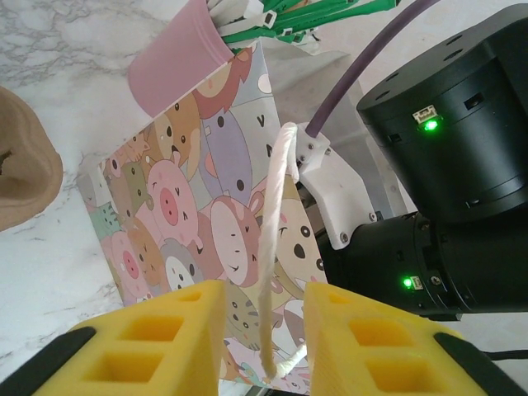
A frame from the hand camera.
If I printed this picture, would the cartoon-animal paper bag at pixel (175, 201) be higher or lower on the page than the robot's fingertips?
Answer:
higher
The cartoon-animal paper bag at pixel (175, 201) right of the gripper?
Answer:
no
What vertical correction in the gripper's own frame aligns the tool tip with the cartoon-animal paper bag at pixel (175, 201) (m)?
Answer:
0.037 metres down
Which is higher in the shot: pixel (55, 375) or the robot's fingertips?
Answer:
the robot's fingertips
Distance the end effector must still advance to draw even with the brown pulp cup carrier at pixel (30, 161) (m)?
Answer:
0.157 metres
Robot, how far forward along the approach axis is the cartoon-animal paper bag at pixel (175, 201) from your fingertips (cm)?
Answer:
11.7 centimetres
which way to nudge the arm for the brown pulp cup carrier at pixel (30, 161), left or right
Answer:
left
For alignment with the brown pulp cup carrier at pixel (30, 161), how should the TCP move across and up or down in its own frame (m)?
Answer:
0.184 metres left, 0.025 metres down
